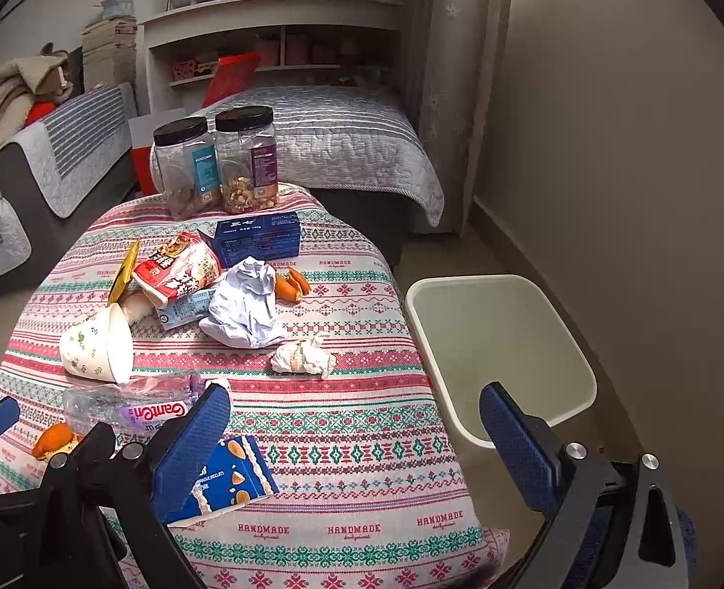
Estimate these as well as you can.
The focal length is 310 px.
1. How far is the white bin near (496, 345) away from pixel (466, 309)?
4.4 in.
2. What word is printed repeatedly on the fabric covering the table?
The word "HANDMADE".
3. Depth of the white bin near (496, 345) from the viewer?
19.0 in.
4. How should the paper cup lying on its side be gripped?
It should be gripped gently so that its thin wall is not crushed.
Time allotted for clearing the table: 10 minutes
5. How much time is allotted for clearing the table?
10 minutes
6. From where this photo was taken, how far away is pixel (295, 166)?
20.6 in.
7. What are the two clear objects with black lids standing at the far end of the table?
They are clear jars with labels on their sides.
